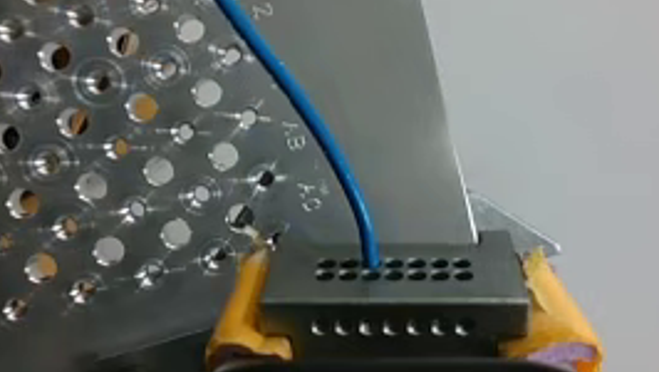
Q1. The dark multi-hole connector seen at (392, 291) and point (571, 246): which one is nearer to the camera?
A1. The dark multi-hole connector seen at (392, 291) sits closer.

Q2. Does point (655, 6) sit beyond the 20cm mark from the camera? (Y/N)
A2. Y.

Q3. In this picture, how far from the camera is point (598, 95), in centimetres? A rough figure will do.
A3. It's about 27cm away.

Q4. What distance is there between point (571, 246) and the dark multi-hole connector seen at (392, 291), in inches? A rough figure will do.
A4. About 7in apart.

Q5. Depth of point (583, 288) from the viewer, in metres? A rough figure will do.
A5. About 0.27m from the camera.

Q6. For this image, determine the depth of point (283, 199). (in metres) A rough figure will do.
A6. Point (283, 199) sits about 0.24m away.

